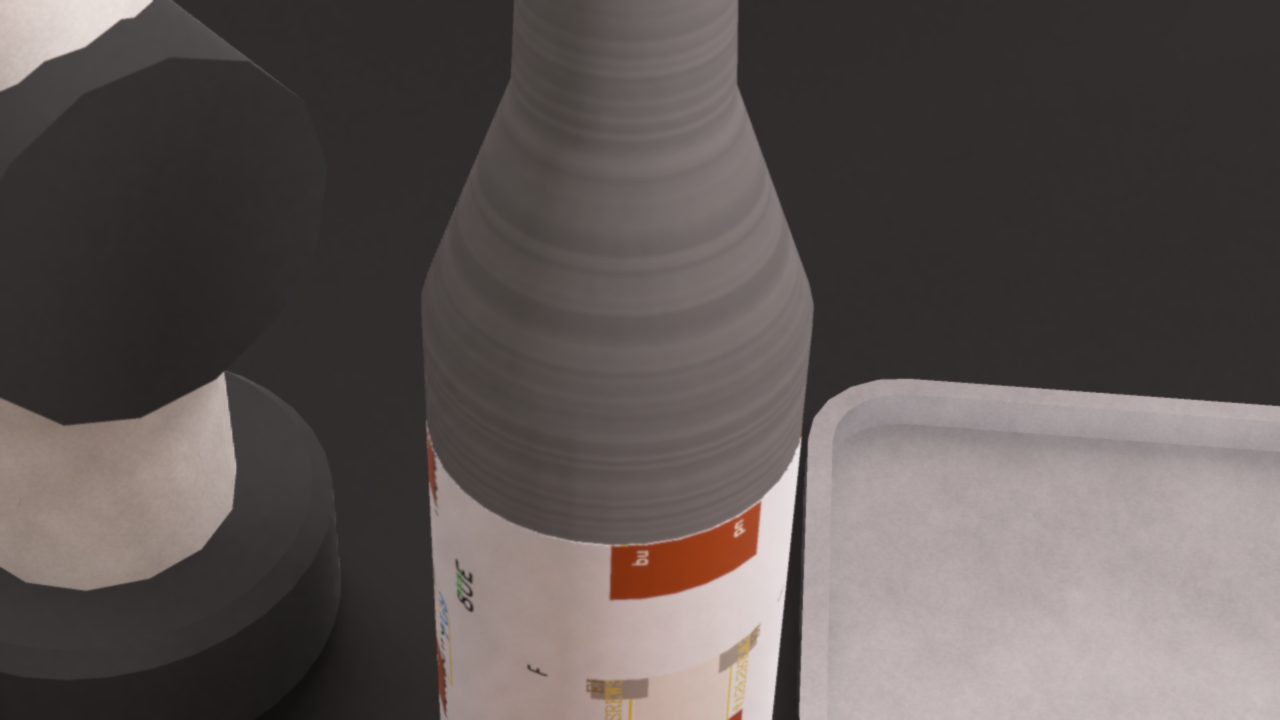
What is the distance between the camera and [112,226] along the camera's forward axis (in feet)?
1.19

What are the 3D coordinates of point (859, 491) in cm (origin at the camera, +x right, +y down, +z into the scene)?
(5.0, 3.0, 50.0)

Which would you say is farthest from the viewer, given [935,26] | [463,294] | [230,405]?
[935,26]

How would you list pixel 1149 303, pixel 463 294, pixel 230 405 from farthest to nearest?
pixel 1149 303
pixel 230 405
pixel 463 294

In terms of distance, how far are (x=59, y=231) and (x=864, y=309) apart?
0.25 m

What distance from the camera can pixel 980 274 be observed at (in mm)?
565

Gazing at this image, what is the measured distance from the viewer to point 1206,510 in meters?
0.50

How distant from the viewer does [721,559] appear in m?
0.34

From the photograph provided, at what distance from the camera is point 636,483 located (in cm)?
32.2

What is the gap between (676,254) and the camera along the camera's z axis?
30.7 centimetres

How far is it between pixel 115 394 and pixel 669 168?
0.13 metres

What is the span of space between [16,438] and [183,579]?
4.7cm

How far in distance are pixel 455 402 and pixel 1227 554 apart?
0.23 m

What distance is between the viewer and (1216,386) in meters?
0.54

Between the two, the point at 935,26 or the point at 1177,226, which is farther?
the point at 935,26

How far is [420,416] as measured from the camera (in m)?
0.52

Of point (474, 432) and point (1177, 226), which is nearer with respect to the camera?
point (474, 432)

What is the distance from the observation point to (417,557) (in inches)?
19.09

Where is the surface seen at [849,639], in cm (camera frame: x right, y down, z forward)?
(4.4, 5.9, 46.6)

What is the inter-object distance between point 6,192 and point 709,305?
0.11m

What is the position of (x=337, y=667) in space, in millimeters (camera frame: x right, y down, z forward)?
(-63, 64, 461)

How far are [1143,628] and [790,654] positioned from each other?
2.99 inches
